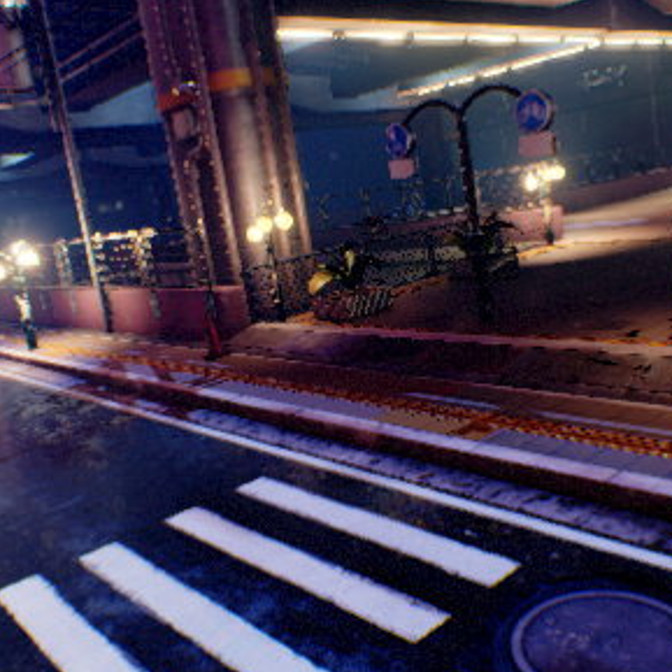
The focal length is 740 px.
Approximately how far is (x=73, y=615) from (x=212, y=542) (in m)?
1.19

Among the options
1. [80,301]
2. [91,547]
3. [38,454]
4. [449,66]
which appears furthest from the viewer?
[449,66]

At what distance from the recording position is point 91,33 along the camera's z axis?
88.1 feet

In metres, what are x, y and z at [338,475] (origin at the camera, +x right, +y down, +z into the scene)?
(0.04, 1.34, 7.27)

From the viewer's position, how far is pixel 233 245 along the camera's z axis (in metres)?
15.3

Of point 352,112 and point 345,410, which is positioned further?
point 352,112

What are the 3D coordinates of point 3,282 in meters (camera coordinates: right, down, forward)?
(-14.26, -2.37, 32.70)

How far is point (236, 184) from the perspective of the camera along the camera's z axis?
1518cm

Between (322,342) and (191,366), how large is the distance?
2284mm

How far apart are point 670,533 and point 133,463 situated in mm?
5835

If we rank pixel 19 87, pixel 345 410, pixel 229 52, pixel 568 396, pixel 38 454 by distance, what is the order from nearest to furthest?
pixel 568 396, pixel 345 410, pixel 38 454, pixel 229 52, pixel 19 87

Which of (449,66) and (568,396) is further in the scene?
(449,66)

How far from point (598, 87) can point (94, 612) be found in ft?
183

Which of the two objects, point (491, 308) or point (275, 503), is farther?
point (491, 308)

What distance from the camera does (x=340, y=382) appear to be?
9.90 m

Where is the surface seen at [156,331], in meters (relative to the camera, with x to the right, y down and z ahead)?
(-3.80, -0.13, 16.13)

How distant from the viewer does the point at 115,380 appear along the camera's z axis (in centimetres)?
1286

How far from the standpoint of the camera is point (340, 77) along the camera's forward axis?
4203 cm

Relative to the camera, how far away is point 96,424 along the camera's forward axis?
10.7m

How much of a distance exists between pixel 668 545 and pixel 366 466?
3.07 metres

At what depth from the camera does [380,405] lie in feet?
28.0

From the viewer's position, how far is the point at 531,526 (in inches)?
221

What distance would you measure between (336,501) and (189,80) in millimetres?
11505
